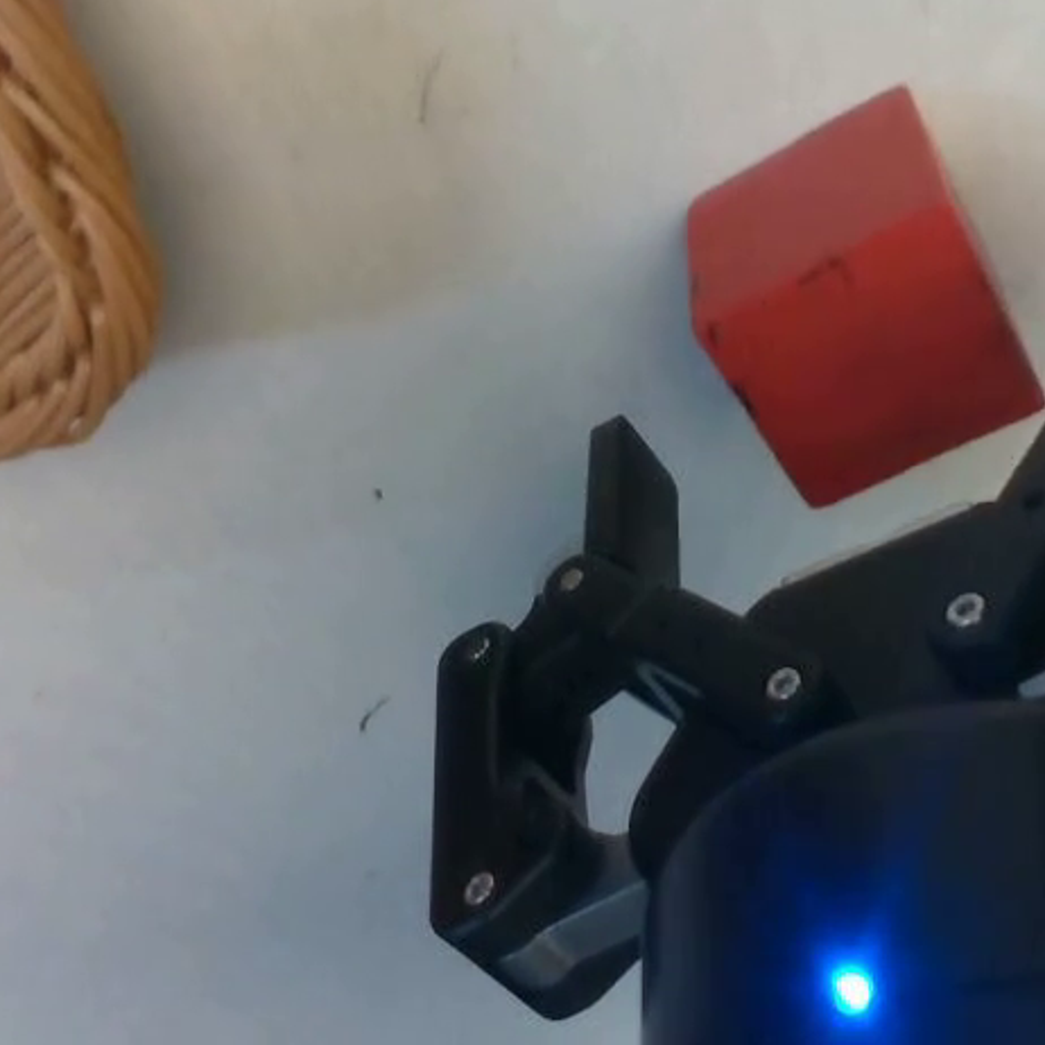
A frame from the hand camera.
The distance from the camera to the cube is 231mm.
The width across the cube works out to 48mm.
